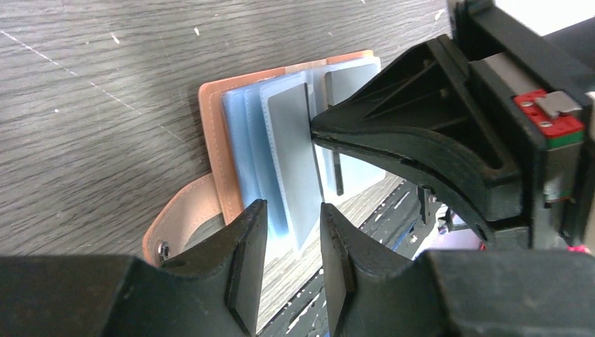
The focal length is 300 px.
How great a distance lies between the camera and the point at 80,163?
0.353ft

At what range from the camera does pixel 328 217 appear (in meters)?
0.116

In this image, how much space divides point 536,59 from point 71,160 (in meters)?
0.160

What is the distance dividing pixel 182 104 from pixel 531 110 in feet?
0.417

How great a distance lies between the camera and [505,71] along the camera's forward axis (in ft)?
0.335

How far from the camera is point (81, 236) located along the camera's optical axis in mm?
111

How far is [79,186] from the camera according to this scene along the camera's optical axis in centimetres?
10.9

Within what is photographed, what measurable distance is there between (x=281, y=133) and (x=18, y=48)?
101 millimetres

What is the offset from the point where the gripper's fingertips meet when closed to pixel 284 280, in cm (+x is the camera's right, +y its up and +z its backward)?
(-0.6, -5.5, -5.1)

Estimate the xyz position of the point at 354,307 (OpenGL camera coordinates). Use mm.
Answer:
(12, -28, -61)

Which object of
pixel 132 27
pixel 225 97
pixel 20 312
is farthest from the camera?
pixel 225 97

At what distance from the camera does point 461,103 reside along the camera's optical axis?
0.390 ft

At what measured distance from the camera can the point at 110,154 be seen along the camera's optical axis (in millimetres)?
114

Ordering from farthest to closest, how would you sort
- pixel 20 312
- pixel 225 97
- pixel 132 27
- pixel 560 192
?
pixel 225 97
pixel 132 27
pixel 560 192
pixel 20 312

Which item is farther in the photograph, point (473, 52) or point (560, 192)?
point (473, 52)

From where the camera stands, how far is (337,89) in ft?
0.628

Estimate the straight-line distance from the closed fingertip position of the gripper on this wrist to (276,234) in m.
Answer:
0.030

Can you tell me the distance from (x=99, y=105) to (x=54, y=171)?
0.027 meters

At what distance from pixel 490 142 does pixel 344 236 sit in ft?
0.186

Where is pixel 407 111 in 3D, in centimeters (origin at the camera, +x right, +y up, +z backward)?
(5.3, 2.9, -14.7)

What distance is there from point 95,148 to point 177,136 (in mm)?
32

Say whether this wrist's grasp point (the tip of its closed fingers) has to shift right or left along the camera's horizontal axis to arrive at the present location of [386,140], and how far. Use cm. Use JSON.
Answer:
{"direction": "right", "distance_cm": 4.4}

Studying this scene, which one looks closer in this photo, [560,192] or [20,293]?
[20,293]

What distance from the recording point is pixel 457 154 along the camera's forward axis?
0.340ft

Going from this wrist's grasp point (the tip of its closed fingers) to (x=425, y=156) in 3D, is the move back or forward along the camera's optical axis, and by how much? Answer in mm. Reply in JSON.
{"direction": "back", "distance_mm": 24}

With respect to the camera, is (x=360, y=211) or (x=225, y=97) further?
(x=360, y=211)

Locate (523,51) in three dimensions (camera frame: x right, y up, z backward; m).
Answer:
(0.077, 0.040, -0.102)
